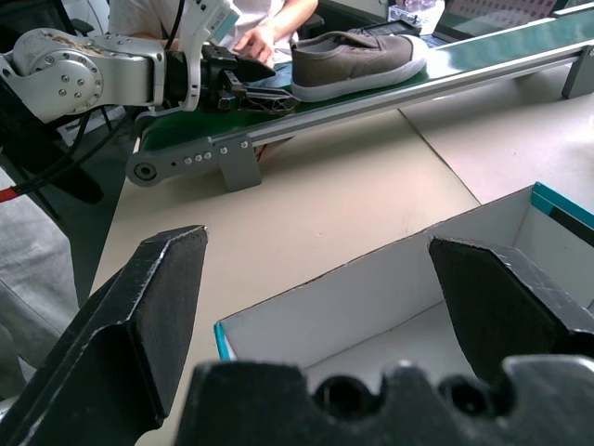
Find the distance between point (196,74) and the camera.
14.1 inches or so.
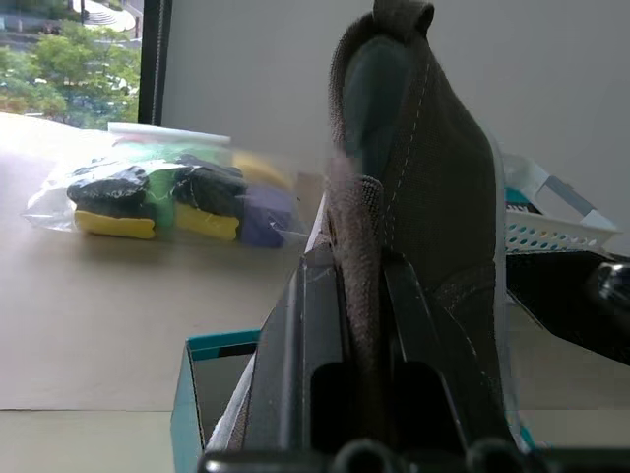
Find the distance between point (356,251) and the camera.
2.8 inches or so.
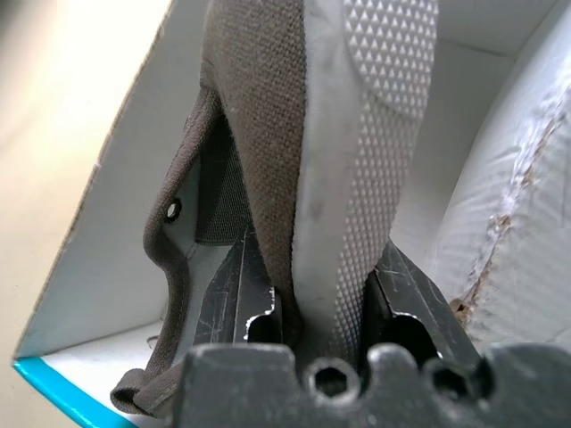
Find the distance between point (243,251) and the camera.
2.8 inches or so.
